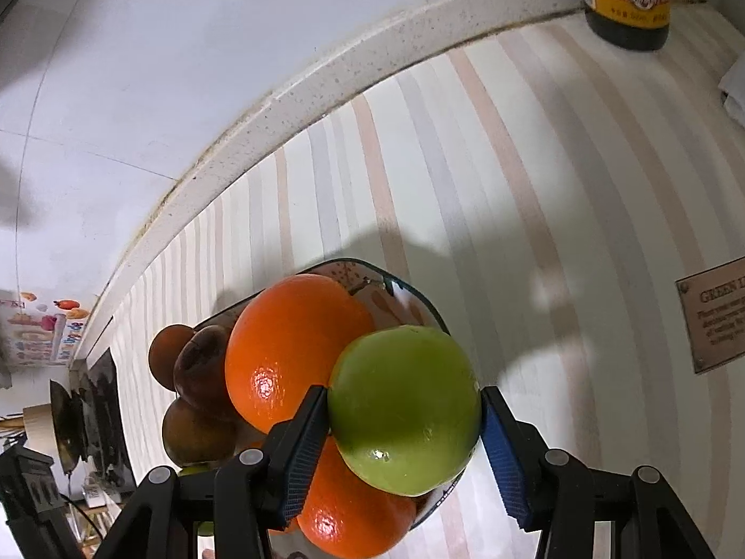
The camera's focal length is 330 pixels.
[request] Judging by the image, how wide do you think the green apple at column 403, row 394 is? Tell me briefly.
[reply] It's about 4.8 cm across.
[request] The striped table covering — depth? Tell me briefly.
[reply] About 15.8 cm from the camera.
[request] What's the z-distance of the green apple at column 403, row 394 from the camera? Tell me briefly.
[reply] That's 9.2 cm.
